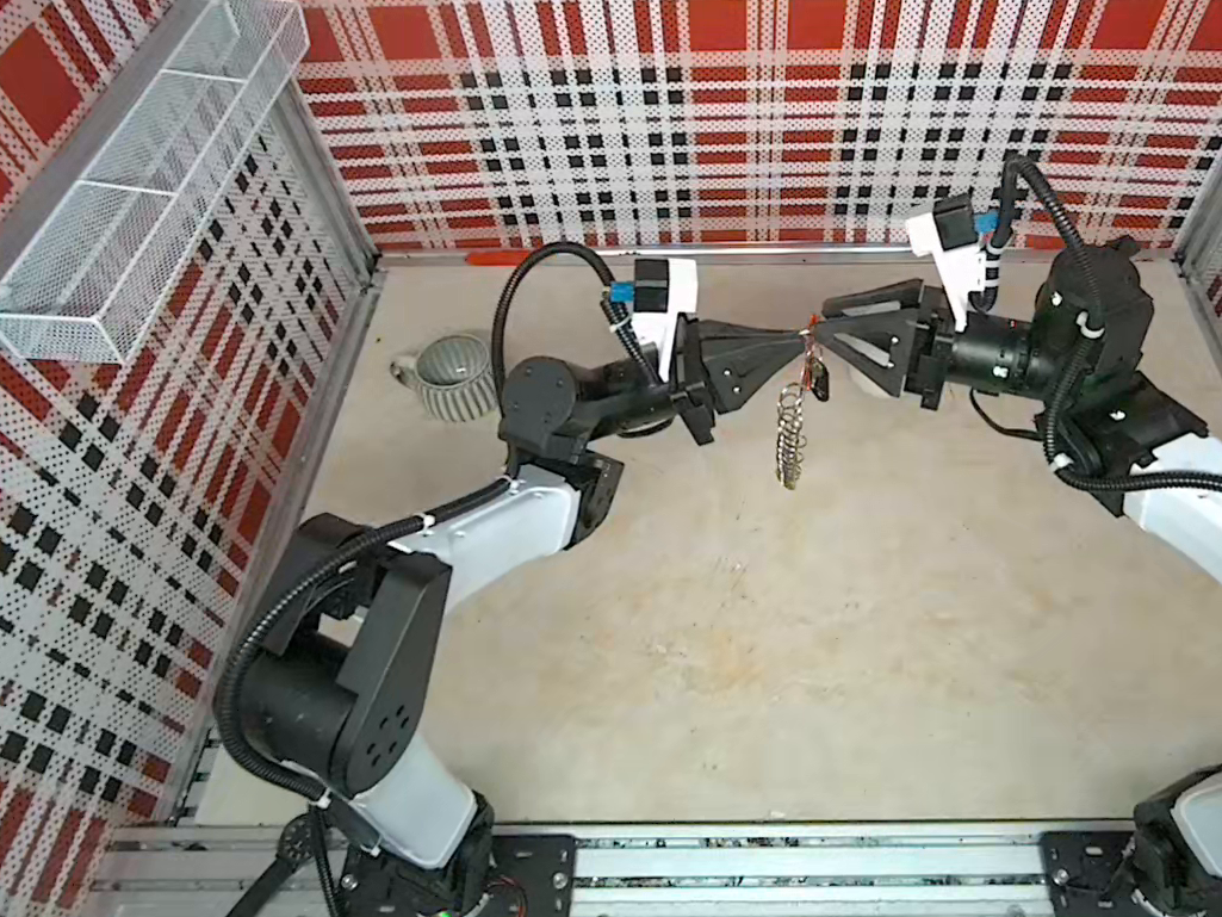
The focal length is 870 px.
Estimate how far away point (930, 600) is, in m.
0.927
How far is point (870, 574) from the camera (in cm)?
93.9
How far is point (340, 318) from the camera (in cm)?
124.4
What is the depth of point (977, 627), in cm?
89.8
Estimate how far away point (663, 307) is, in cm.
63.1
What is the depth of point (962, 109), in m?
1.125
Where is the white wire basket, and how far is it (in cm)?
(248, 47), 91.2 cm
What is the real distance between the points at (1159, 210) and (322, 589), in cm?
115.2
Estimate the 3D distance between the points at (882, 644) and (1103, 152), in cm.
71.6
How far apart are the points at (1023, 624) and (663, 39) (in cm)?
76.9
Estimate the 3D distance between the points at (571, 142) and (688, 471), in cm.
46.9
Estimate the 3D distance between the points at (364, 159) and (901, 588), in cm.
87.2
